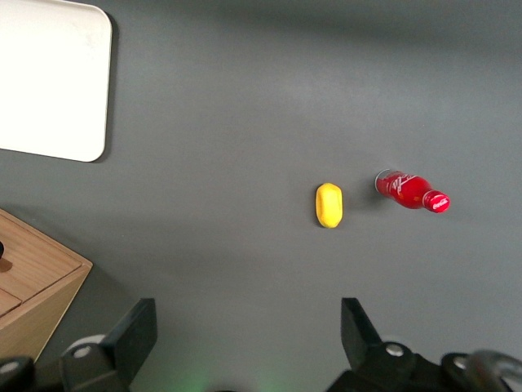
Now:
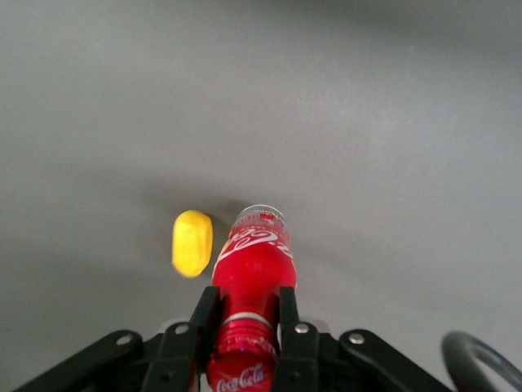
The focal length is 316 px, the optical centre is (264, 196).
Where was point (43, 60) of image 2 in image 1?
[215, 99]
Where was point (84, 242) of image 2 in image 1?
[248, 218]
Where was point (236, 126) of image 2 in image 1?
[347, 124]
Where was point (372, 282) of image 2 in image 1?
[445, 214]
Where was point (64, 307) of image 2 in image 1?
[236, 268]
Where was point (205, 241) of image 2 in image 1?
[341, 201]
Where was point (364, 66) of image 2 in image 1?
[425, 75]
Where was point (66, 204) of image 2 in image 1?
[234, 194]
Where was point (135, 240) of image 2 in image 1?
[284, 211]
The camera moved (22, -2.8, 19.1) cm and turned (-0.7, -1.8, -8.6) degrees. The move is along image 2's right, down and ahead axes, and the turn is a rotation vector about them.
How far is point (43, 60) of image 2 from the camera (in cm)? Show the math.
In image 1: (215, 99)
Lens distortion: small
With the camera's turn undone = (215, 99) rotated by (0.7, 1.8, 8.6) degrees = (240, 90)
Shift in x = 240 - 43 = 197 px
Pixels from centre = 240 - 264 = -24 px
Depth = (focal length * move right - pixels from centre * move ahead) / shift = (316 * 22 - (-24) * 19.1) / 197 = (6952 - (-458.4)) / 197 = 7410.4 / 197 = 37.6 cm
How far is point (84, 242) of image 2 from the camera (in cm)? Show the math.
In image 1: (248, 218)
Lens distortion: small
With the camera's turn undone = (248, 218) rotated by (0.7, 1.8, 8.6) degrees = (255, 212)
Shift in x = 255 - 84 = 171 px
Pixels from centre = 255 - 264 = -9 px
Depth = (focal length * move right - pixels from centre * move ahead) / shift = (316 * 22 - (-9) * 19.1) / 171 = (6952 - (-171.9)) / 171 = 7123.9 / 171 = 41.7 cm
